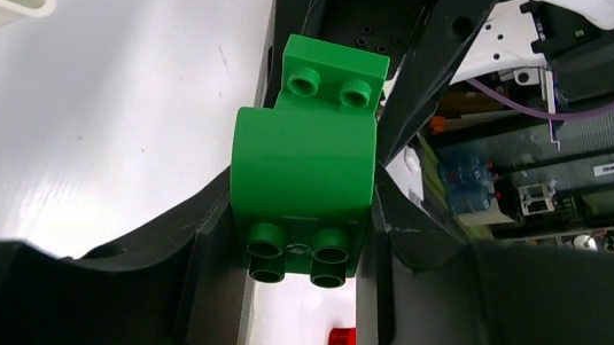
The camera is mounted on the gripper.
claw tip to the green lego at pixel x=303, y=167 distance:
4.5 cm
